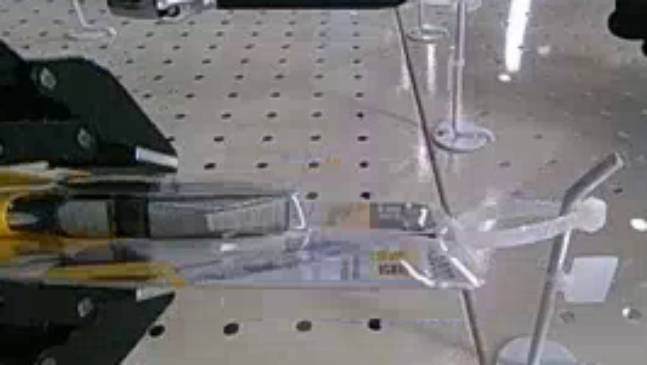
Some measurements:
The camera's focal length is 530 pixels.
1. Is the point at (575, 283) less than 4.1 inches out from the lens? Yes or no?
no
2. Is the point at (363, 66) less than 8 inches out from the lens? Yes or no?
no
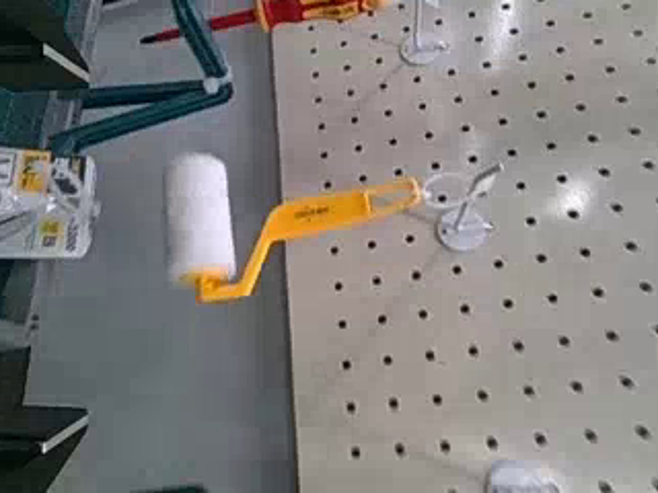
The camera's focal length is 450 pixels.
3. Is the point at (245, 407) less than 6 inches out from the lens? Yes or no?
no
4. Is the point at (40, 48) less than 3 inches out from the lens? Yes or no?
no
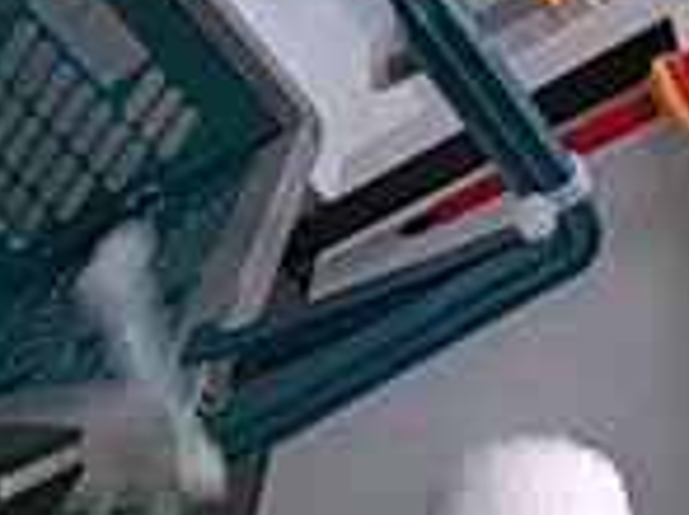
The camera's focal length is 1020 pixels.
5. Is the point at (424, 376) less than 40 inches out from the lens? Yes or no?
yes
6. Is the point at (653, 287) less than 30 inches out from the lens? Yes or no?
yes
